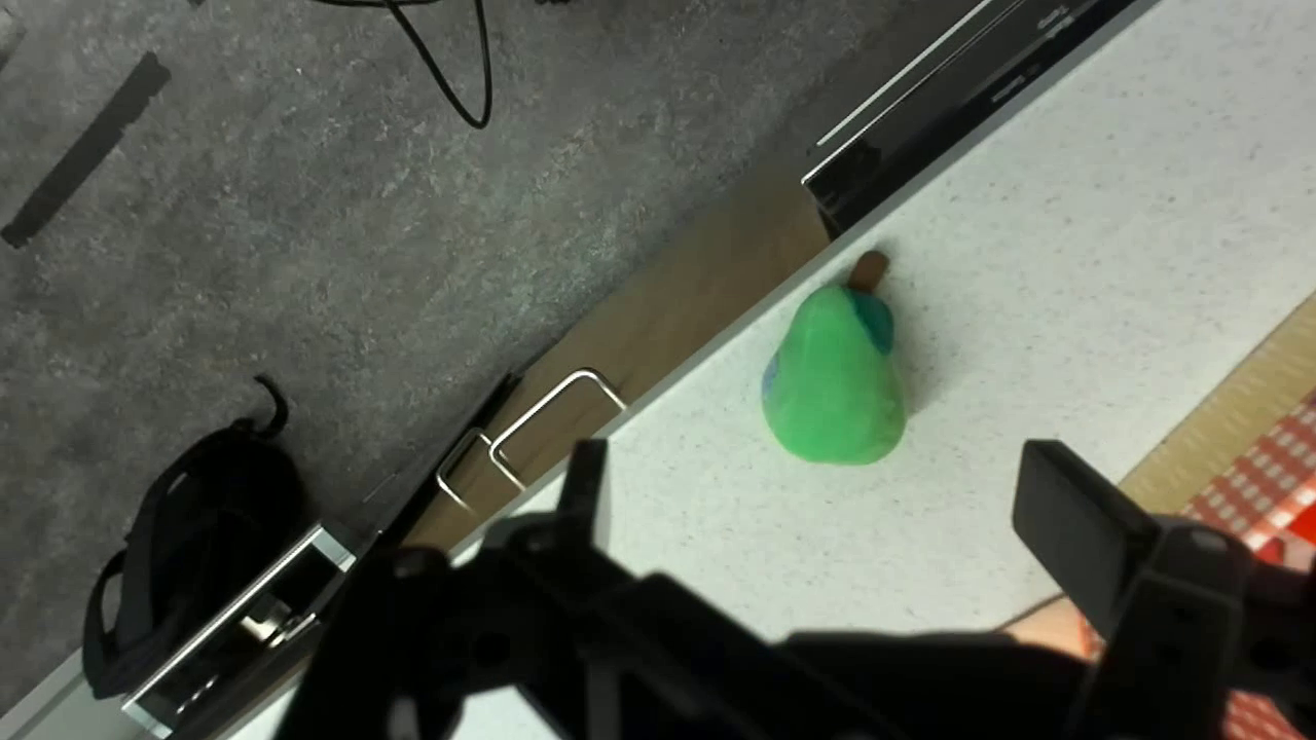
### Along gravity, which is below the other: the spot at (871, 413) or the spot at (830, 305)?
spot at (830, 305)

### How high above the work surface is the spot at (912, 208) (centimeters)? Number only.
0.0

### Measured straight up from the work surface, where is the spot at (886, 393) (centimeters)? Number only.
5.2

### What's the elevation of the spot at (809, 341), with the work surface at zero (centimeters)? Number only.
4.1

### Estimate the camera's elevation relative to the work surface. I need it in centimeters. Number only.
34.2

